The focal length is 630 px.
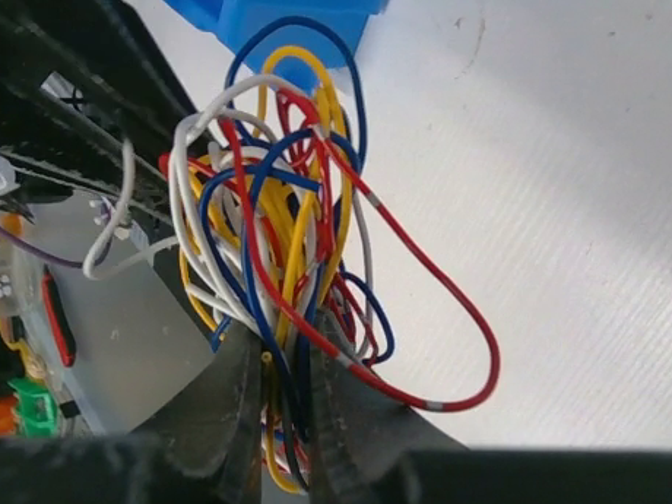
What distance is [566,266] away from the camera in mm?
336

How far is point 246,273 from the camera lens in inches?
4.93

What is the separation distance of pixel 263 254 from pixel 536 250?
9.82 inches

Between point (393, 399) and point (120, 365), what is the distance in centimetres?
76.8

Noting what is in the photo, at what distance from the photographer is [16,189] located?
624 millimetres

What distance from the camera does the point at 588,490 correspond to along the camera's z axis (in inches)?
1.28

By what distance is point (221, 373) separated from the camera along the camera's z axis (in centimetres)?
10.0

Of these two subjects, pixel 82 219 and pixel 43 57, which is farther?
pixel 82 219

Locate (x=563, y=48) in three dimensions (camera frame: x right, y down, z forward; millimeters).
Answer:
(111, -100, 317)

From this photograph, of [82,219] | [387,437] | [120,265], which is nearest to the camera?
[387,437]

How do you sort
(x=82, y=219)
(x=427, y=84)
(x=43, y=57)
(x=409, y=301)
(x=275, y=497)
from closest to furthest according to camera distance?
(x=43, y=57) < (x=427, y=84) < (x=409, y=301) < (x=275, y=497) < (x=82, y=219)

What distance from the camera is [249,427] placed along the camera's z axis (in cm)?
8.3

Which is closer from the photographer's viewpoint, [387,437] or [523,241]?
[387,437]

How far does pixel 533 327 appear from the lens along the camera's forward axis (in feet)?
1.165

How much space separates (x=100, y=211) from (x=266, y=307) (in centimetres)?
68.8

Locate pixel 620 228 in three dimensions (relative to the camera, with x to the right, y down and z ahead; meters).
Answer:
(0.136, -0.011, 0.312)

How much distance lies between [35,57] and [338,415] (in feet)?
0.301

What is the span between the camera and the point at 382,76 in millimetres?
401

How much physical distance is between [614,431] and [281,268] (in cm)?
26.7

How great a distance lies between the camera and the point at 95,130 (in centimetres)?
13.3

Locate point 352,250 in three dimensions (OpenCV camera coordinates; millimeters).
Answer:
(11, -1, 446)

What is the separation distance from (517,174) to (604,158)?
0.152ft

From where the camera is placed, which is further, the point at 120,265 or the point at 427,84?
the point at 120,265
